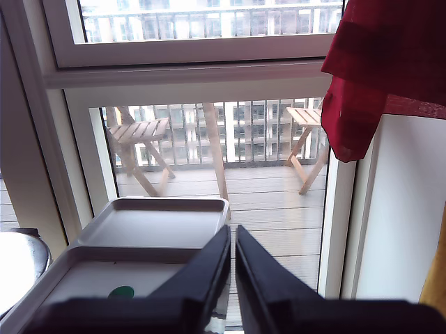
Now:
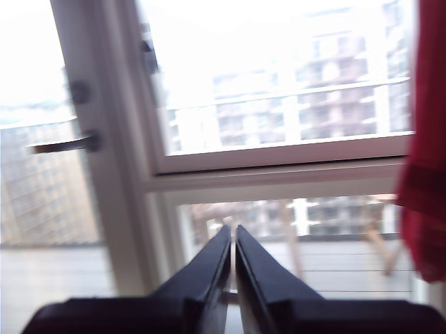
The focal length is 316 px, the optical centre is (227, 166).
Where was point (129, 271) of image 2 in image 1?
[32, 182]
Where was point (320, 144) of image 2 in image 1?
[251, 39]
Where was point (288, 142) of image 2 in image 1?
[219, 37]
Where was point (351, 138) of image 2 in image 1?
[284, 34]
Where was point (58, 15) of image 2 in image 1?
out of view
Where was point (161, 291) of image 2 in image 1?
on the gripper
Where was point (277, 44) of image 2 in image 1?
out of view
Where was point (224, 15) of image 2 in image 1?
out of view
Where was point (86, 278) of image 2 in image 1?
out of view
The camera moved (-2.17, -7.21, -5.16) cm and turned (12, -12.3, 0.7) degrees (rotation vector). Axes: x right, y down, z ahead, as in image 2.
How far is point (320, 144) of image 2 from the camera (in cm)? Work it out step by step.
Match in image 1: (251, 39)
Lens distortion: small
Corrected for the turn = (251, 39) rotated by (-12, 12.3, -0.7) degrees = (317, 107)
Disparity in y = 107 - 144 = -37 px
Pixels from centre = 107 - 166 = -59 px
Depth = (focal length · move down - pixels from centre · move ahead) / disparity = (316 · (-7.21) - (-59) · (-5.16)) / (-37) = (-2278.36 - 304.44) / (-37) = -2582.8 / (-37) = 69.8 cm
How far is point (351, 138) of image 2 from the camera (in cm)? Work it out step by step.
Match in image 1: (284, 34)
Lens distortion: small
Corrected for the turn = (284, 34) rotated by (-12, 12.3, -0.7) degrees = (351, 100)
Disparity in y = 100 - 138 = -38 px
Pixels from centre = 100 - 166 = -66 px
Depth = (focal length · move down - pixels from centre · move ahead) / disparity = (316 · (-7.21) - (-66) · (-5.16)) / (-38) = (-2278.36 - 340.56) / (-38) = -2618.92 / (-38) = 68.9 cm
